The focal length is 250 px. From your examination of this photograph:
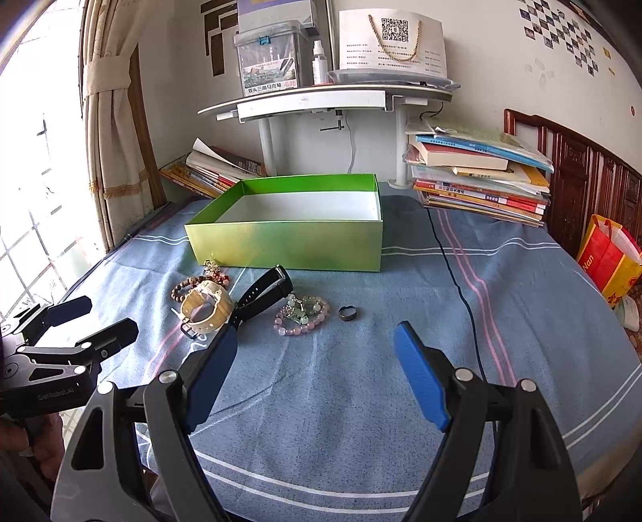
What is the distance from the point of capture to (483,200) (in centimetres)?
40.5

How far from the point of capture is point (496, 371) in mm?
172

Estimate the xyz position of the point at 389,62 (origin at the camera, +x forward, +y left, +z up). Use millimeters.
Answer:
(380, -151, 419)

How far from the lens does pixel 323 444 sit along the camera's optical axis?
0.490 feet

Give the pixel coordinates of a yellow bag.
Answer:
(610, 257)

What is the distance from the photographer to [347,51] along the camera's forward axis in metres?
0.39

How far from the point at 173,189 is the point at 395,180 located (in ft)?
2.08

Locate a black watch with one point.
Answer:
(263,295)

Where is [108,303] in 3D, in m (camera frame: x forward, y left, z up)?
(0.297, 0.349, -0.071)

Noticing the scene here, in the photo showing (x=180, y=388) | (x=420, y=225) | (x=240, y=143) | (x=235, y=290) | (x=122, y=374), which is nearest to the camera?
(x=180, y=388)

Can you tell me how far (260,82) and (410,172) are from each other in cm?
42.0

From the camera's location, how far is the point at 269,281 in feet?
0.96

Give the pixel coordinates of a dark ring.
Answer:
(347, 313)

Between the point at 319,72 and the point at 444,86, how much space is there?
264 mm

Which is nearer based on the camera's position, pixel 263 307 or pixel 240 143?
pixel 263 307

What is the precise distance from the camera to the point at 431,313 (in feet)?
0.81

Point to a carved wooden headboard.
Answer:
[582, 193]

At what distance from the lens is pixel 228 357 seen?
97 millimetres

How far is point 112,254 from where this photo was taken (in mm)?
436

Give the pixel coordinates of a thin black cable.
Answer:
[459,290]

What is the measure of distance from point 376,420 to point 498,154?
453 mm

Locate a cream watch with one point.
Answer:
(207, 307)

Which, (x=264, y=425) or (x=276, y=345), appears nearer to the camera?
(x=264, y=425)
